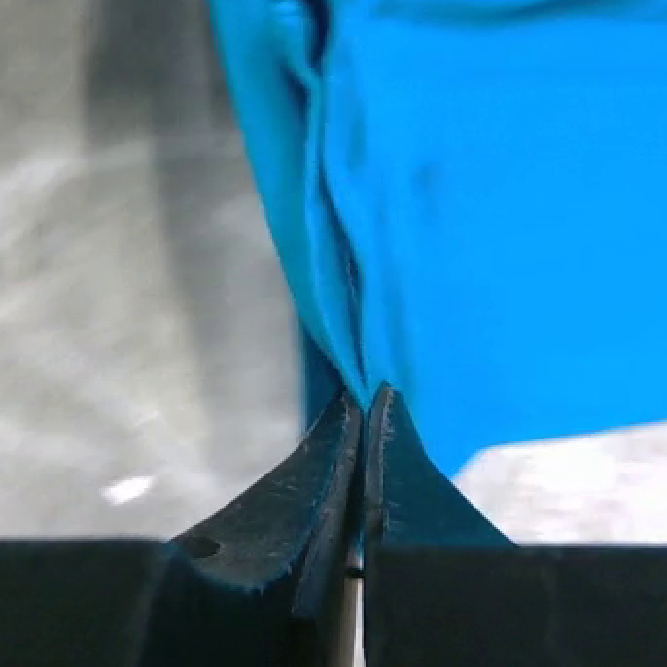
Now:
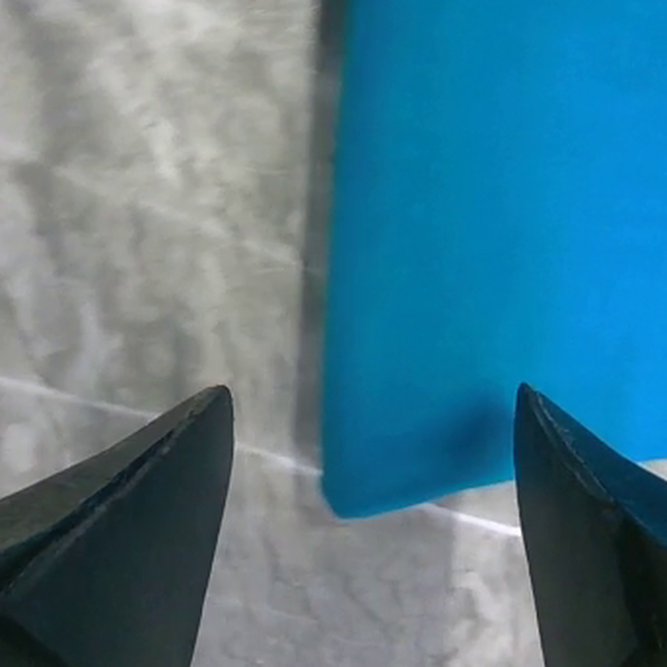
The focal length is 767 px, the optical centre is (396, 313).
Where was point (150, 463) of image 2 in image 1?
on the gripper
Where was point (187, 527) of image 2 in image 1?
on the gripper
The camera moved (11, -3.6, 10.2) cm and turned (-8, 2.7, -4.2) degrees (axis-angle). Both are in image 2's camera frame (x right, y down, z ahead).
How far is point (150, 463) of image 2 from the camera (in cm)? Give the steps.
In image 1: it moves with the camera, so can't triangulate
Depth ≈ 10.5 cm
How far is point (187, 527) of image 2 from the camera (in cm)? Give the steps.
In image 1: it moves with the camera, so can't triangulate
Depth ≈ 11.9 cm
